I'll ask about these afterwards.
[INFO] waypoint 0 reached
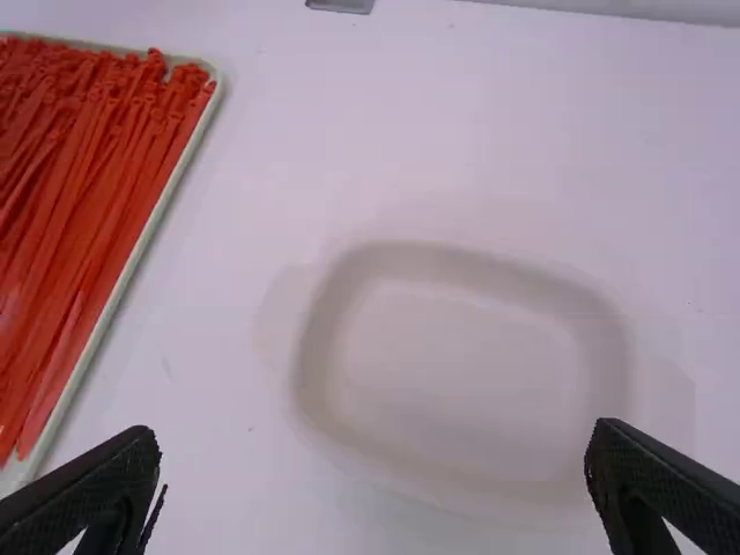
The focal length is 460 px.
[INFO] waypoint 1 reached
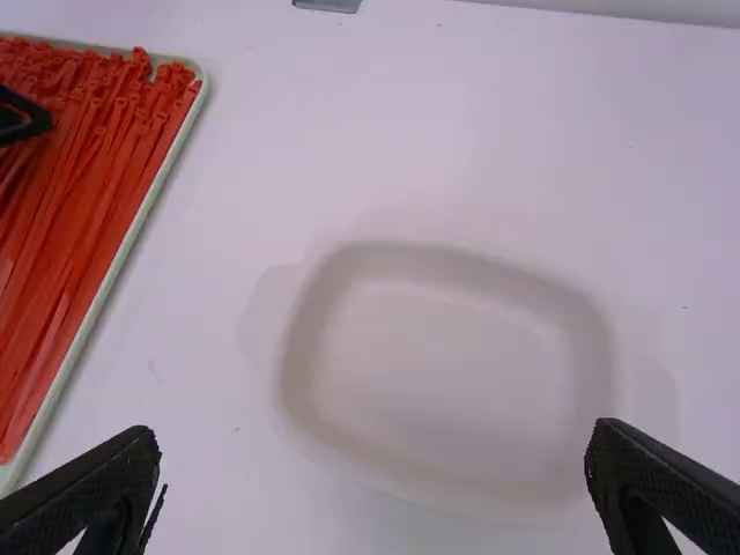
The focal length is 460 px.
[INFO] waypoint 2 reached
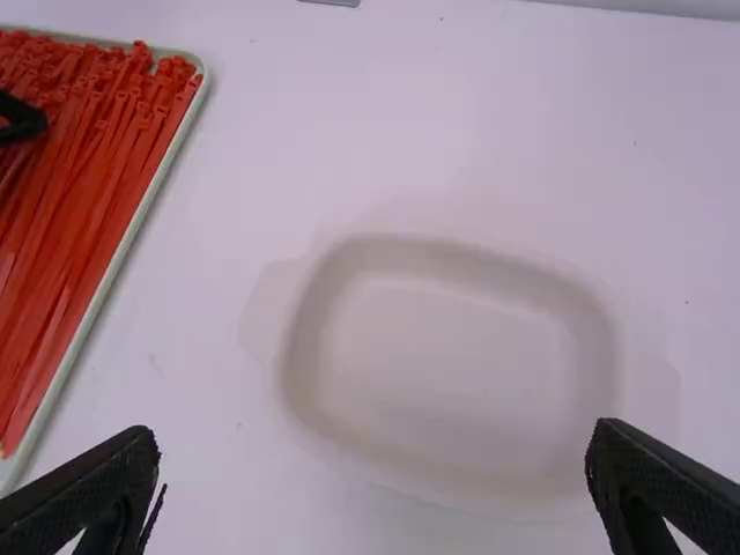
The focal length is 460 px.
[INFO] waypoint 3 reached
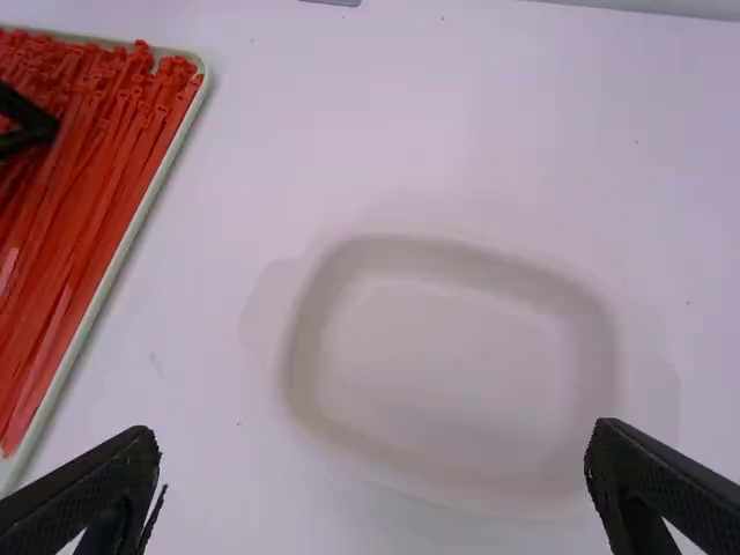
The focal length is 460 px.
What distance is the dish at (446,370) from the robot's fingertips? 193 mm.
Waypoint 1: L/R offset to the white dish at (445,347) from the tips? 46 mm to the right.
